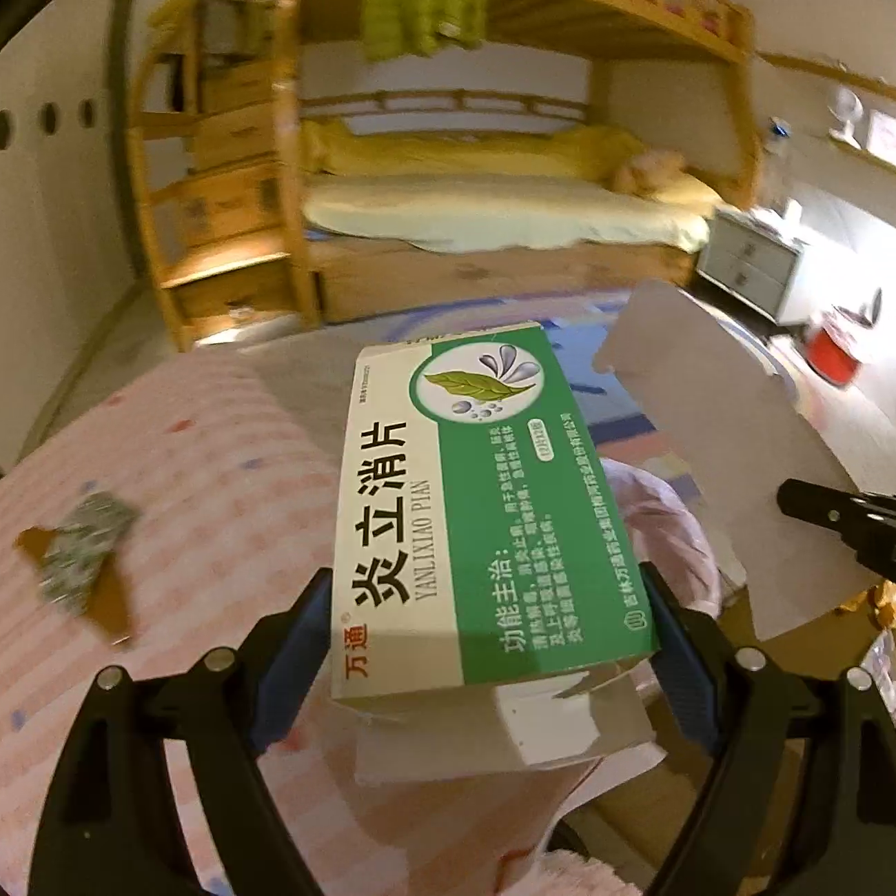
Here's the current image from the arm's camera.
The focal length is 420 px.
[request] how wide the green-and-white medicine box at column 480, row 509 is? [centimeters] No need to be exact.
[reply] 7 centimeters
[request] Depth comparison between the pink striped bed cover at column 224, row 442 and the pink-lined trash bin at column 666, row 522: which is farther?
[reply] the pink-lined trash bin
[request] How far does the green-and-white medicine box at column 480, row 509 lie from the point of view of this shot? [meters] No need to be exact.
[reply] 0.11 meters
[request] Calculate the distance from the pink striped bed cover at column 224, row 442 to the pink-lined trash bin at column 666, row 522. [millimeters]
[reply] 431 millimeters
